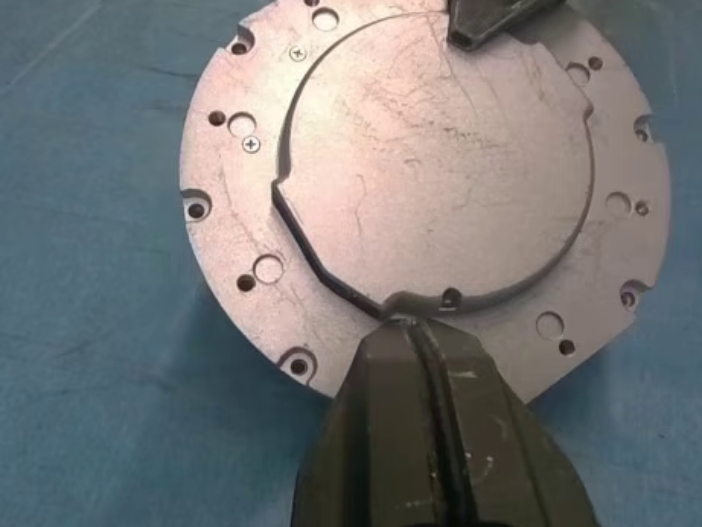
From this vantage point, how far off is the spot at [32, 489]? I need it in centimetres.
Roughly 11.8 centimetres
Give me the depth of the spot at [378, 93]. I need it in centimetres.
Roughly 11.6 centimetres
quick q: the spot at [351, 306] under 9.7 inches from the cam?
Yes
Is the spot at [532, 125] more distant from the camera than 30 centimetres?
No
